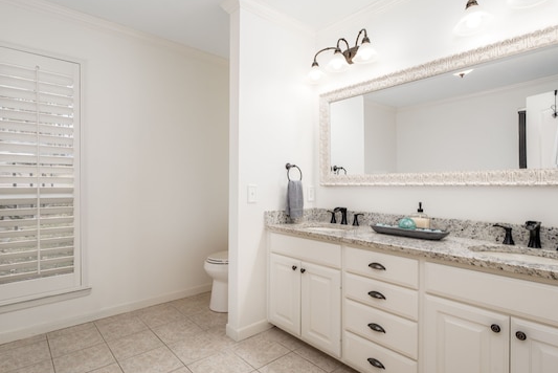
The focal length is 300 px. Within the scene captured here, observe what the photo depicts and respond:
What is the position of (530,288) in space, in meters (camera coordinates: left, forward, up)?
(-0.98, 1.21, -0.40)

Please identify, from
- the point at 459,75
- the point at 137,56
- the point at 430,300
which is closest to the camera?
the point at 430,300

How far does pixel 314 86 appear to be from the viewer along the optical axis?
2.77 metres

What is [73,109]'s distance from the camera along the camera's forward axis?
240 cm

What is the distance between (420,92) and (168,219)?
249 centimetres

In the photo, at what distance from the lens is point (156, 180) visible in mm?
2906

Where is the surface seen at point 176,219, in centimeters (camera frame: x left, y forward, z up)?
(107, 306, -34)

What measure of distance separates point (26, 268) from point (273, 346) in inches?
76.2

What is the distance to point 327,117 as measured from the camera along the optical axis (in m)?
2.67

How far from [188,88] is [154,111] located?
47 centimetres

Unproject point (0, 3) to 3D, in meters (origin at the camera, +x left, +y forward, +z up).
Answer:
(2.04, 2.11, 1.34)

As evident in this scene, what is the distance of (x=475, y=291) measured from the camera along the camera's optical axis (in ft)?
4.38

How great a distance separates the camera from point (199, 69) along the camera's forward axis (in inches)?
126

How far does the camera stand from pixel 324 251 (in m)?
1.97

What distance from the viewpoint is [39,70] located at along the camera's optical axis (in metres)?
2.25

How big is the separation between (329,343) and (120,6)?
2.95 metres

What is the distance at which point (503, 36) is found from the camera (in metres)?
1.77

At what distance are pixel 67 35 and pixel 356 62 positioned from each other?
92.7 inches

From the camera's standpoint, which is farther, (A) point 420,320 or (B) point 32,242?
(B) point 32,242

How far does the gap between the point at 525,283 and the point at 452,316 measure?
13.0 inches

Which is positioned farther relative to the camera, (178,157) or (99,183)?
(178,157)

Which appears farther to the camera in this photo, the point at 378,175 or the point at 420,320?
the point at 378,175

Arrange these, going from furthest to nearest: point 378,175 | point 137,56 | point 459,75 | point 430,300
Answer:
point 137,56 > point 378,175 > point 459,75 > point 430,300
